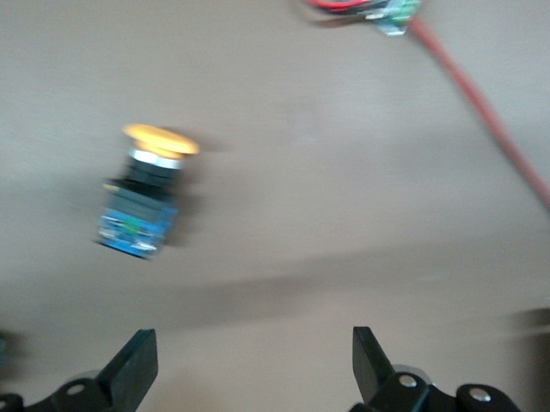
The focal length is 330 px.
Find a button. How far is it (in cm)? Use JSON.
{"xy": [142, 202], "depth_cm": 20.1}
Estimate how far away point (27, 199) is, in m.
0.224
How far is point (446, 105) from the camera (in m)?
0.225
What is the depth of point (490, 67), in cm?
22.2
